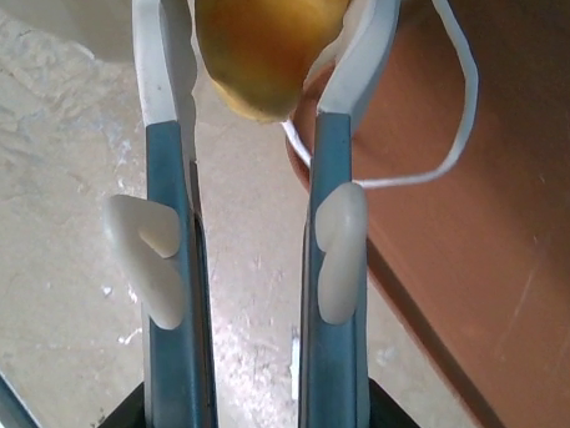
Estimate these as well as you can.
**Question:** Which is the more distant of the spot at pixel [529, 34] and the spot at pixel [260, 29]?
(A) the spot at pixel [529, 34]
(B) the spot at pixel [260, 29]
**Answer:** A

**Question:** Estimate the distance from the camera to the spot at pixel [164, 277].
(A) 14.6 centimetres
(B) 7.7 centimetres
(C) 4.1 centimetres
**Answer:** B

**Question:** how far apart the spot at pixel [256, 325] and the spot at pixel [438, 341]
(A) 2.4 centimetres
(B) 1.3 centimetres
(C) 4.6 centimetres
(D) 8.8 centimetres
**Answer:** D

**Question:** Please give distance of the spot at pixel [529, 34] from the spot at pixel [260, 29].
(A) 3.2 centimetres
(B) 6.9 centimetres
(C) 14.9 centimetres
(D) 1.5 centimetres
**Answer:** C

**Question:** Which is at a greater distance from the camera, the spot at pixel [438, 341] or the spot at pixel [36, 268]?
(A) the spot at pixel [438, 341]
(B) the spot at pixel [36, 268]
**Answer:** B

